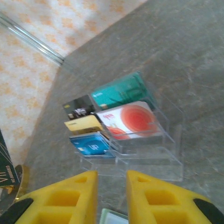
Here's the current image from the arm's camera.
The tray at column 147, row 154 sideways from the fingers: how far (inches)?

right by 2.3 inches

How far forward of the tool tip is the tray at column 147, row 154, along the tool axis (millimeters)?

171 millimeters

